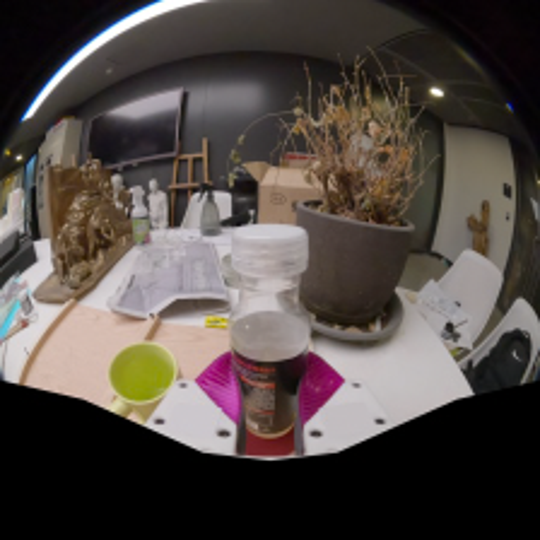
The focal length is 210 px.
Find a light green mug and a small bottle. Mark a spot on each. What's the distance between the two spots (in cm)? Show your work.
Light green mug: pixel (141, 374), depth ≈ 18.3 cm
Small bottle: pixel (271, 329), depth ≈ 9.6 cm
Offset across the image ≈ 17.6 cm
Depth offset = 18.3 − 9.6 = 8.7 cm
Distance = √(offset across the image² + depth offset²) = √(17.6² + 8.7²) = 19.6 cm
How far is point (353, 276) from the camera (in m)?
0.295
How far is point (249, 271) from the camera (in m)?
0.089
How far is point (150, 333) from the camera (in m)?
0.307
